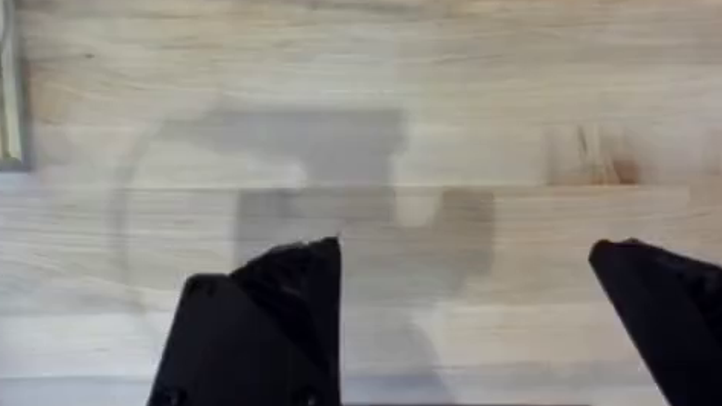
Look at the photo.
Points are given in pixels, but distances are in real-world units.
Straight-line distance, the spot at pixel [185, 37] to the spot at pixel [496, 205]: 26.1 cm.
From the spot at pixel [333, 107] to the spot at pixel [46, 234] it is 22.8 cm.
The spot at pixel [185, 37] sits 39.7 cm from the camera.
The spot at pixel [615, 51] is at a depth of 43.1 cm.
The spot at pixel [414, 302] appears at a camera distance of 42.5 cm.
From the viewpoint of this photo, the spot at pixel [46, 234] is 39.4 cm away.
